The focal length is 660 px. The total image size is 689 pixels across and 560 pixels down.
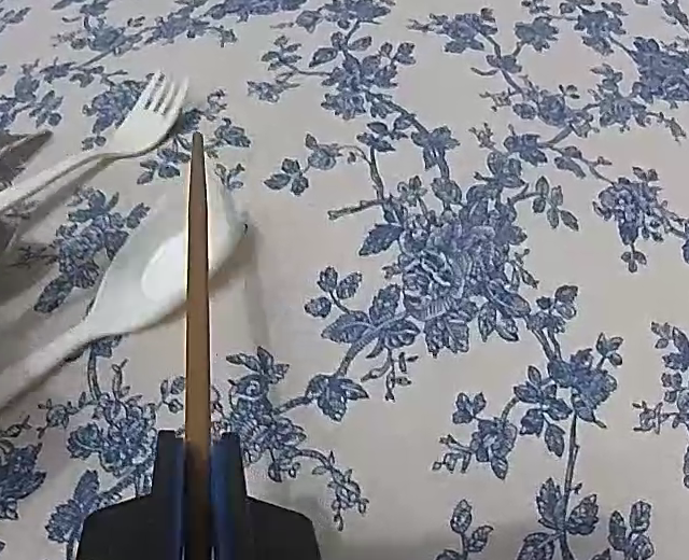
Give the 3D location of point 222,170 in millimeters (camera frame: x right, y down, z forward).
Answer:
(-48, -44, 262)

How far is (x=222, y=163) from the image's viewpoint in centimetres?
26.5

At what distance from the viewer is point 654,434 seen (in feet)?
0.653

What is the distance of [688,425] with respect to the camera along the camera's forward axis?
7.91 inches

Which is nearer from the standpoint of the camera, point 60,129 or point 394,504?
point 394,504

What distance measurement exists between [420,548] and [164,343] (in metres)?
0.105

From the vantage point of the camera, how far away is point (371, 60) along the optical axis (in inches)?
12.31

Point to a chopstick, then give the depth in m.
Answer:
(197,319), 0.149 m

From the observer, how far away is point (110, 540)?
0.282 ft

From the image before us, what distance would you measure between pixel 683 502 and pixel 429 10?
0.276 metres

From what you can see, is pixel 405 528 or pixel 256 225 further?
pixel 256 225

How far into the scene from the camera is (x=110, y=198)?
0.251 m

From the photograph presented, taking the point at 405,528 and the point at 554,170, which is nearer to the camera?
the point at 405,528

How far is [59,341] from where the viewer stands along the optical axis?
208 millimetres

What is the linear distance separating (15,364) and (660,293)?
0.236 meters

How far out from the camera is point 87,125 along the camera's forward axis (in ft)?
0.916

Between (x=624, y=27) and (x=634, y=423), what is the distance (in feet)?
0.831

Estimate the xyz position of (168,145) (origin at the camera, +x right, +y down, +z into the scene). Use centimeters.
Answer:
(-7.3, -5.7, 27.1)
